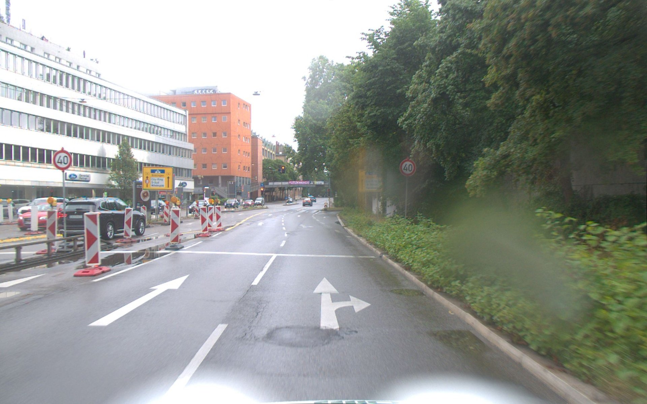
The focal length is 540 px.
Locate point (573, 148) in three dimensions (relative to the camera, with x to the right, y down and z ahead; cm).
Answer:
(423, -83, 940)

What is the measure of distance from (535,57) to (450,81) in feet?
14.7

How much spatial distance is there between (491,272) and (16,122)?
6565 centimetres

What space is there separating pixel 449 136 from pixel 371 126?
33.5ft

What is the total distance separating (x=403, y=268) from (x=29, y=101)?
220 feet

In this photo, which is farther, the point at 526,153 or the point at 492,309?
the point at 526,153

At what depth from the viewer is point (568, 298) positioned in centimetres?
608

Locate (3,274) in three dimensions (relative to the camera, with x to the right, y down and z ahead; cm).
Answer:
(-723, 160, 1208)

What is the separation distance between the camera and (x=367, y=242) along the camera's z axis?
22.1 m

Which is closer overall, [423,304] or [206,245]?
[423,304]

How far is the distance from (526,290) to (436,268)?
3.24 metres

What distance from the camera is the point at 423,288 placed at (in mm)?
10278

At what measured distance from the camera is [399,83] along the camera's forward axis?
80.0 ft

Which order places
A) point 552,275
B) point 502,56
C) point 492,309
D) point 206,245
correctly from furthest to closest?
point 206,245 > point 502,56 > point 492,309 > point 552,275

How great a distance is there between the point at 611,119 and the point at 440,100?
6.16 m

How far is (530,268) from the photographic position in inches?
276

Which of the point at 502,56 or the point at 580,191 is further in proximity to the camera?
the point at 580,191

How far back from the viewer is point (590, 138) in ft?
29.2

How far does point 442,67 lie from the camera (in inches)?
544

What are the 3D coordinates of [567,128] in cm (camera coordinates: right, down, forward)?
(399, -112, 911)

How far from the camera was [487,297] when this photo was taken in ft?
22.2

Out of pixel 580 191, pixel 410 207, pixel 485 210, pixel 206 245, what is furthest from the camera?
pixel 410 207

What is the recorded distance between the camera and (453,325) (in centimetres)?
881
